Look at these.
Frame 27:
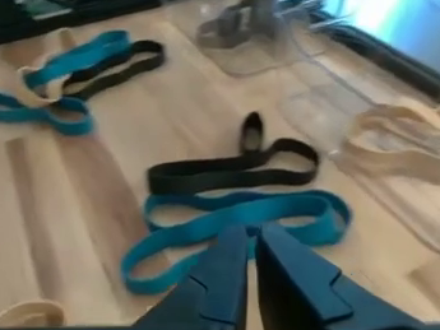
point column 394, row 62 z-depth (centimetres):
46.0
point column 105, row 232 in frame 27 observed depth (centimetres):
31.2
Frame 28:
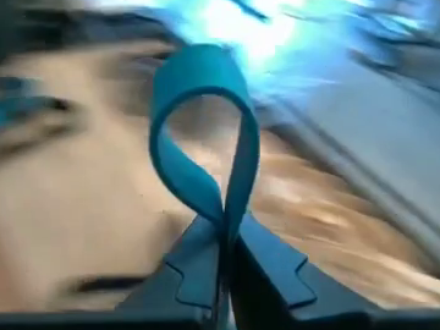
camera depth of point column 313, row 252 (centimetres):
34.6
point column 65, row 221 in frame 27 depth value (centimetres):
32.1
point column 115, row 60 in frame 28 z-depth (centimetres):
53.3
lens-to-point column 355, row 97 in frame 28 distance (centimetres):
253.9
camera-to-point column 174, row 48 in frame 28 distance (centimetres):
60.2
